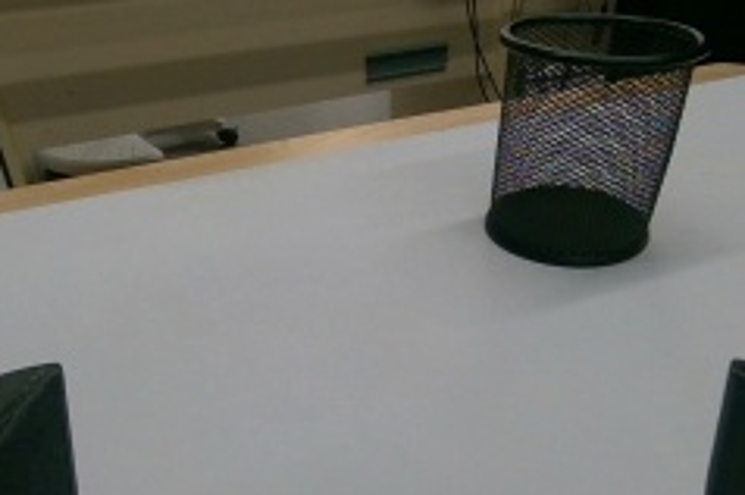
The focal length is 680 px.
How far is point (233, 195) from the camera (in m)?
0.419
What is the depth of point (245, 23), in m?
1.397
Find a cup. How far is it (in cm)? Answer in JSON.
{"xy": [596, 133], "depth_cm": 29.6}
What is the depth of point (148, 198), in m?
0.421
